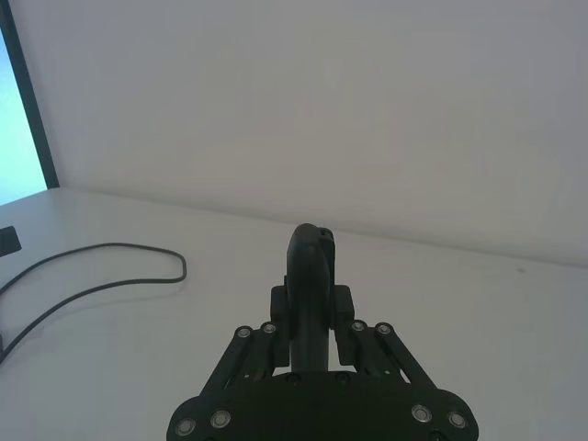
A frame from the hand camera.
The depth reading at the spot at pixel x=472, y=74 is 471mm.
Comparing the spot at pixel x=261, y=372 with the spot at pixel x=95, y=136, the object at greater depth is the spot at pixel x=95, y=136.
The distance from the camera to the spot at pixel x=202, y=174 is 657mm.
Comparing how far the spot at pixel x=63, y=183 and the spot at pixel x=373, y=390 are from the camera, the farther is the spot at pixel x=63, y=183.
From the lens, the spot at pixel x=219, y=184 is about 656mm away.
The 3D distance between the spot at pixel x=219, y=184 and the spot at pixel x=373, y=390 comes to 582mm.
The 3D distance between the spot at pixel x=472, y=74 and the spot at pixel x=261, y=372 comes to 488mm.
